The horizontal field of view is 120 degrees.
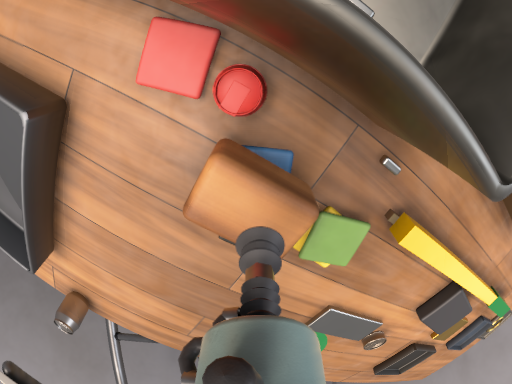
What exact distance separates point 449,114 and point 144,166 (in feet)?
0.754

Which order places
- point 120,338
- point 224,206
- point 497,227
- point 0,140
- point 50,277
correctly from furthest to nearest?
1. point 120,338
2. point 50,277
3. point 497,227
4. point 0,140
5. point 224,206

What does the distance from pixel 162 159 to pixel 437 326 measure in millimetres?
519

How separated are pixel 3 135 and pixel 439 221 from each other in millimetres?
559

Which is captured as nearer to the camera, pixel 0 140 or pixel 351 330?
pixel 0 140

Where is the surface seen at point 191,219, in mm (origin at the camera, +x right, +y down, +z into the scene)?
(-47, 20, 174)

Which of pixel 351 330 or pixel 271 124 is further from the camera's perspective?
pixel 351 330

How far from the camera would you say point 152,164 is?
215mm

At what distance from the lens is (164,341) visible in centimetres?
37.6

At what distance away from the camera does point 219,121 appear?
0.197m

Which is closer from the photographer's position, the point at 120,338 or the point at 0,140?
the point at 0,140

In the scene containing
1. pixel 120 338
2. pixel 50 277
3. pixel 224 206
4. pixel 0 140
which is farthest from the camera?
pixel 120 338

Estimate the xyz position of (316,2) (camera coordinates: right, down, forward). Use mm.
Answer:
(14, -45, 45)

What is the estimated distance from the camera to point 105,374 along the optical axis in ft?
3.670

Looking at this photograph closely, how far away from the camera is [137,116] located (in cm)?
19.4

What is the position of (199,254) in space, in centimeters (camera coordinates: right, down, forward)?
(-6.4, 7.0, 26.5)

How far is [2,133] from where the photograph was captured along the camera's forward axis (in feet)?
0.604

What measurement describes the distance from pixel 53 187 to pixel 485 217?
0.569 m

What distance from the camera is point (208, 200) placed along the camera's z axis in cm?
16.5

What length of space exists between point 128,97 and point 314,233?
21.3 cm

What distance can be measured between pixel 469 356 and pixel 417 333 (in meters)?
1.716

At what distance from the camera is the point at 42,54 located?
15.6cm

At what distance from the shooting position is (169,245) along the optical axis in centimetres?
26.0
